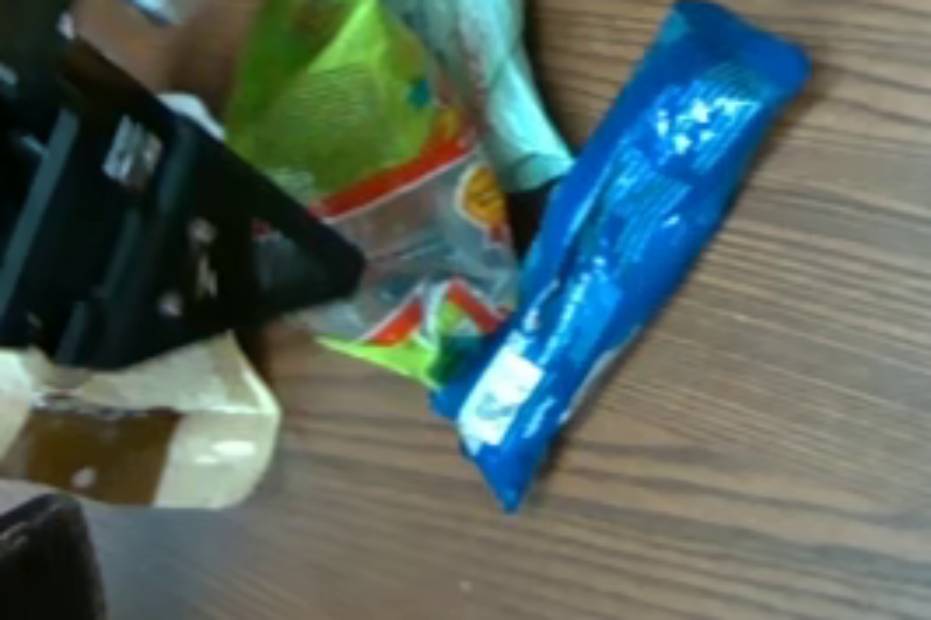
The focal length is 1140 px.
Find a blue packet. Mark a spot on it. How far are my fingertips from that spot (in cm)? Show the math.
Where the fingertips would meet: pixel (631, 563), depth ≈ 9.5 cm
Blue packet: pixel (638, 201), depth ≈ 35.7 cm
Ahead = object depth - fingertip depth = 35.7 - 9.5 = 26.2 cm
Right of the fingertips ≈ 0.2 cm
Down from the fingertips ≈ -1.7 cm
Straight-line distance = √(ahead² + right² + down²) = √(26.2² + 0.2² + (-1.7)²) = 26.3 cm
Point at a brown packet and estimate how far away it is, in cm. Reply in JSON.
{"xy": [148, 432], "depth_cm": 47.6}
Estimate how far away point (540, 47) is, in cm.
41.7
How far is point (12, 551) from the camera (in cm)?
8.3
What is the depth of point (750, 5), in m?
0.37
